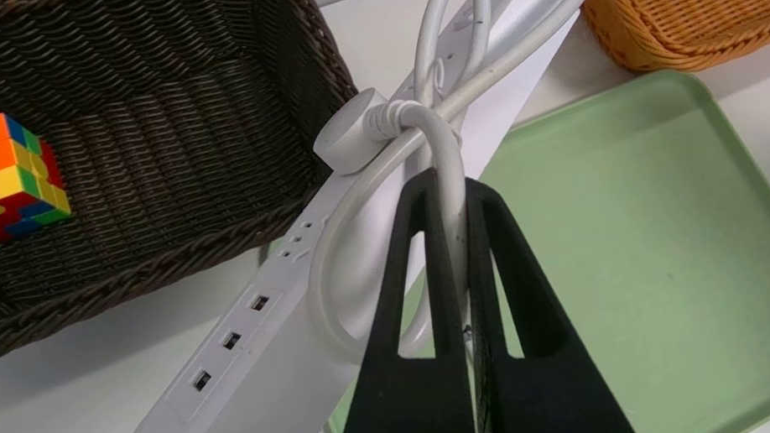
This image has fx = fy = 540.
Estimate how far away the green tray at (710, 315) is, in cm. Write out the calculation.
Physical size: about 27.4 cm
Opposite edges: (593, 97), (756, 425)
Size in pixels = sqrt((756 - 593)^2 + (425 - 97)^2) = 366 px
Depth = focal length * physical size / size in pixels = 540 * 27.4 / 366 = 40.4 cm
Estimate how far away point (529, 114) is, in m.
0.448
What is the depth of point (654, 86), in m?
0.462
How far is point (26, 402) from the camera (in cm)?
35.8
